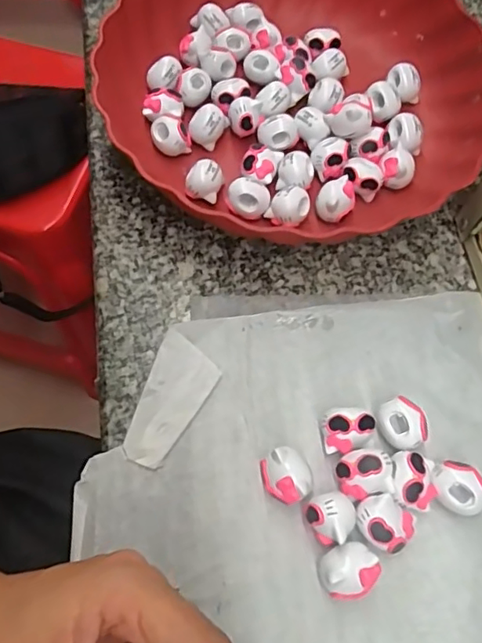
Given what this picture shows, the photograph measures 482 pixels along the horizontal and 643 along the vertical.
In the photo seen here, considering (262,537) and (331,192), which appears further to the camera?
(331,192)

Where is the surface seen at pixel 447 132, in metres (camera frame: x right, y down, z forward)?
(0.135, -0.124, 0.366)

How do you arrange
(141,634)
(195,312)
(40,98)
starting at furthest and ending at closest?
1. (40,98)
2. (195,312)
3. (141,634)

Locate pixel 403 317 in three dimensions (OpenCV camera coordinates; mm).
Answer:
(89, -3, 310)

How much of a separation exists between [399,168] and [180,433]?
203 mm

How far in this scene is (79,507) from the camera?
272 mm

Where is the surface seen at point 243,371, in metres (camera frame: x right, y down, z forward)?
(0.001, 0.026, 0.300)

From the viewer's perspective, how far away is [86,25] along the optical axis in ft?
1.34

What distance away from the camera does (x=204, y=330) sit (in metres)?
0.30

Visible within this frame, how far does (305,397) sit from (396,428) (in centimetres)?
4.7

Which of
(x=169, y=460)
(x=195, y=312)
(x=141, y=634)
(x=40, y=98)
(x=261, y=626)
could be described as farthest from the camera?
(x=40, y=98)

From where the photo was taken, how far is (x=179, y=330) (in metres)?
0.30

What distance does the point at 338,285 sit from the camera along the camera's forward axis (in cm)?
32.9

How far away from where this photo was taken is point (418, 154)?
14.39 inches

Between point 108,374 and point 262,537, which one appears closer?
point 262,537

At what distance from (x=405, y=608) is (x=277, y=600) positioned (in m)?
0.06

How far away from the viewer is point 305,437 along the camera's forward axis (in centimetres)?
28.9

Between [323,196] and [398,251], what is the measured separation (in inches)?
2.24

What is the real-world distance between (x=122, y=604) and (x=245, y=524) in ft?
0.33

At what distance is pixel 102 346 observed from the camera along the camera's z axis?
307 mm

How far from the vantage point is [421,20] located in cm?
38.3

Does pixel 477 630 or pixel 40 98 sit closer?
pixel 477 630

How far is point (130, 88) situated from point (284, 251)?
0.490ft
